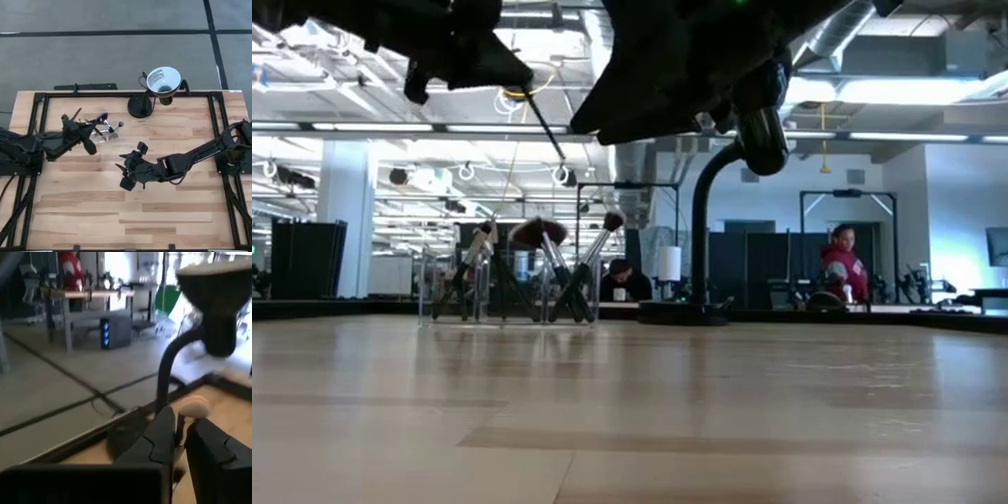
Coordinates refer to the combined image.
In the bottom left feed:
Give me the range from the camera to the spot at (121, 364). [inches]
Roughly 121.4in

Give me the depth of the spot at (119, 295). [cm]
Roughly 358.4cm

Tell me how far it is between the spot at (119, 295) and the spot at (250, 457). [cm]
Roughly 376.4cm

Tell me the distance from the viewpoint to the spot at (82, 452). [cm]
Roughly 45.3cm

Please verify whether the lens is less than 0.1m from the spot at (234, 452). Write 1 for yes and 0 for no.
1

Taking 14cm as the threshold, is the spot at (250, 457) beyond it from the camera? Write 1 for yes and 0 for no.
0

